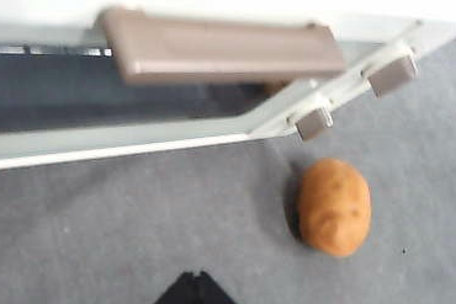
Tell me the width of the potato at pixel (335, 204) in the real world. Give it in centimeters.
Close to 6.3 centimeters.
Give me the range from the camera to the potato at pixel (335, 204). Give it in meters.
0.465 meters from the camera.
